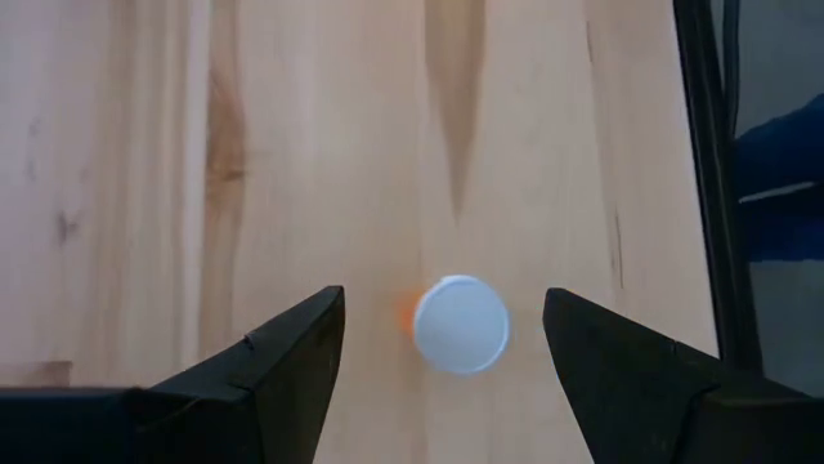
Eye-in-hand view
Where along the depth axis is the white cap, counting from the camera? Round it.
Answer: 12 cm
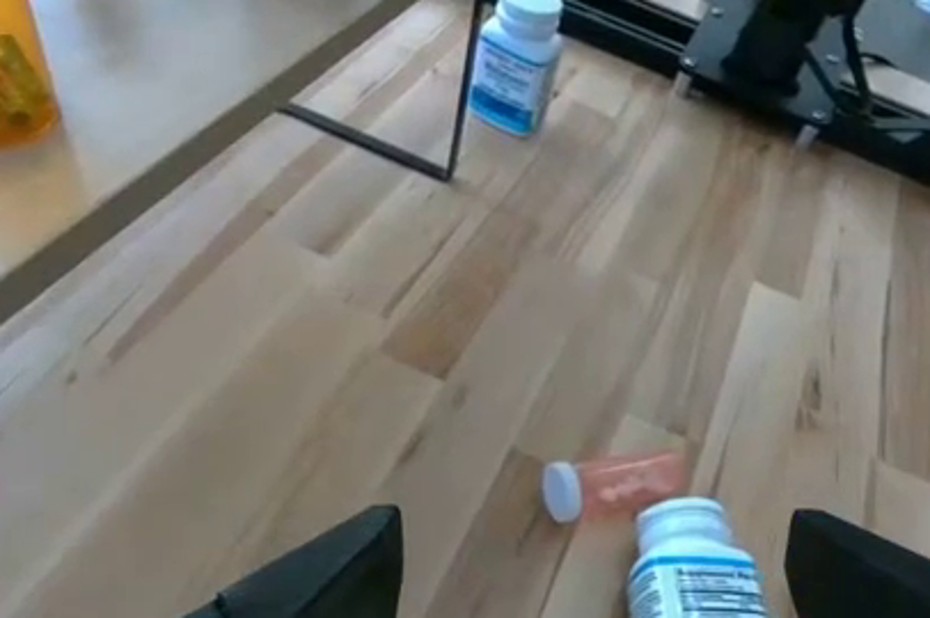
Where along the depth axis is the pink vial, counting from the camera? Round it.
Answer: 34 cm
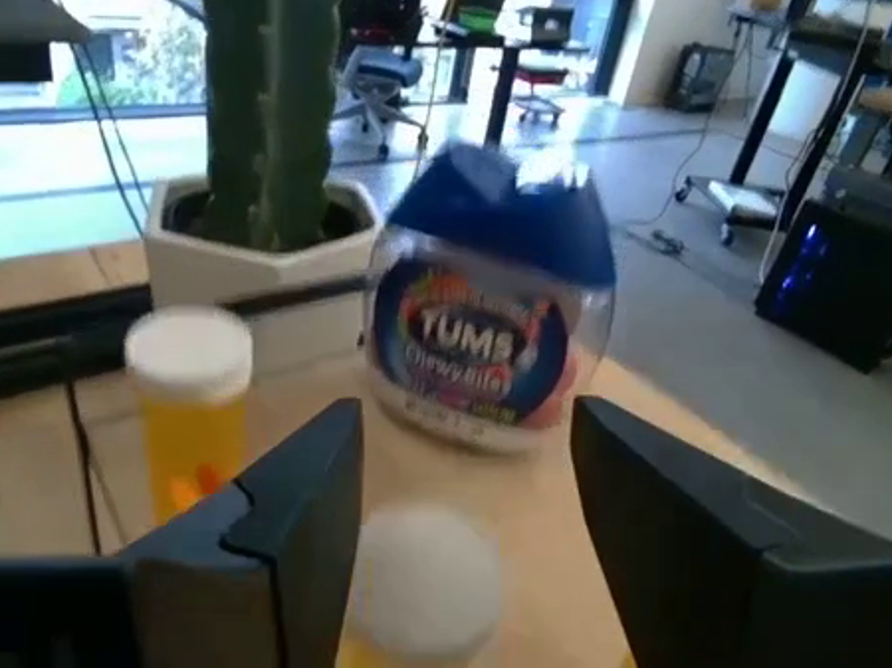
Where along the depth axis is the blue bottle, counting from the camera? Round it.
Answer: 19 cm
